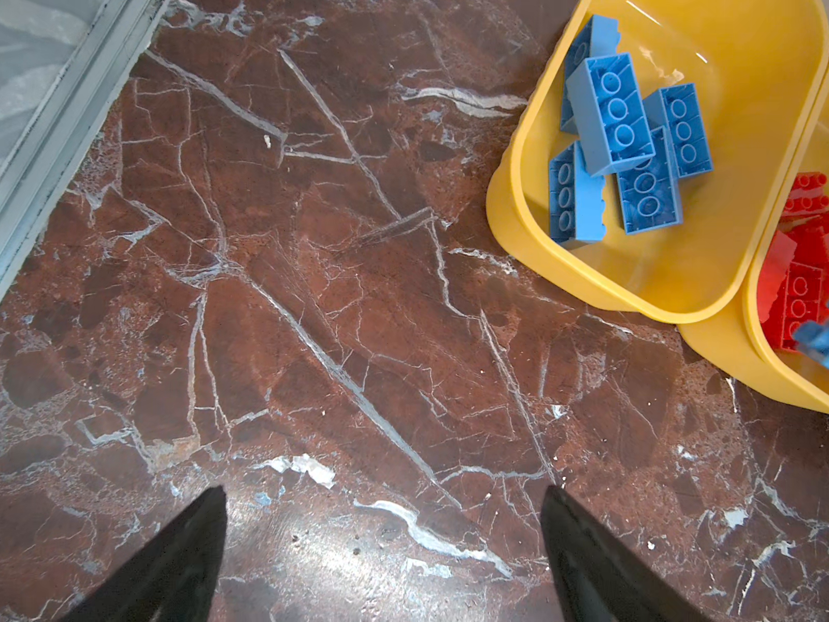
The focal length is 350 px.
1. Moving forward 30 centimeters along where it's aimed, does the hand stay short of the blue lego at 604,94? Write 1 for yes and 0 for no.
0
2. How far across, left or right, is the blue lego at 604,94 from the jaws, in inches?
That's 5.6 inches to the right.
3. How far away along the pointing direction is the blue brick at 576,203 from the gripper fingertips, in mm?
177 millimeters in the pointing direction.
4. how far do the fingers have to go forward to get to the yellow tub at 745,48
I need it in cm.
Around 25.3 centimeters to go.
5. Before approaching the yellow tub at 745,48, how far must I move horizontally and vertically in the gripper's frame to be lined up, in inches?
It's 10.9 inches to the right and 5.3 inches up in the gripper's frame.
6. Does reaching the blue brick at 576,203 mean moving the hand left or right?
Right, judging by the image.
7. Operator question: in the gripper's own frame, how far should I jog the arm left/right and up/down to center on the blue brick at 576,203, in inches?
Aligning the claw with the blue brick at 576,203 in the gripper's own frame takes 5.3 inches to the right and 1.6 inches up.
